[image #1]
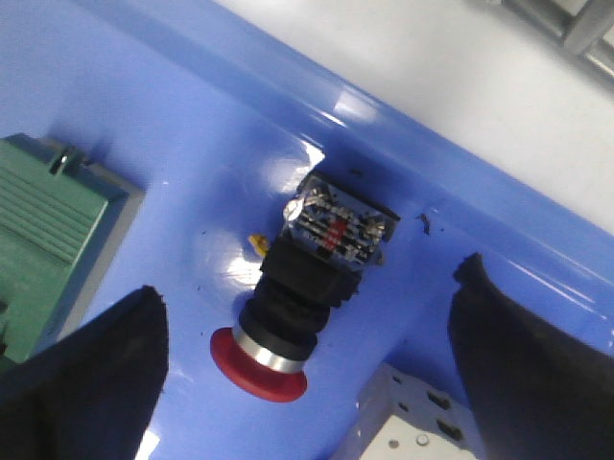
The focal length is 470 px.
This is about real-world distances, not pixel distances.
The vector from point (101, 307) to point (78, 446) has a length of 136 millimetres.
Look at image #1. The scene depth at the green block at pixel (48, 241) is 164 millimetres.
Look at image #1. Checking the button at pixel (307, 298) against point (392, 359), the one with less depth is the button at pixel (307, 298).
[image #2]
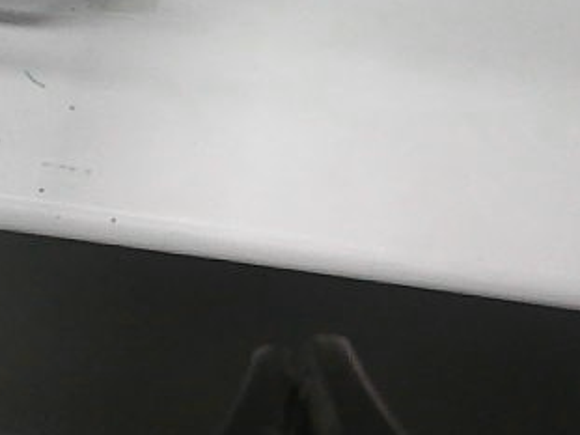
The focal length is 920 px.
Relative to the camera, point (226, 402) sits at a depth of 1056 millimetres.
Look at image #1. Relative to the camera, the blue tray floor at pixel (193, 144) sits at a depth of 185 millimetres.
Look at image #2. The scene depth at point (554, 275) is 361 millimetres.
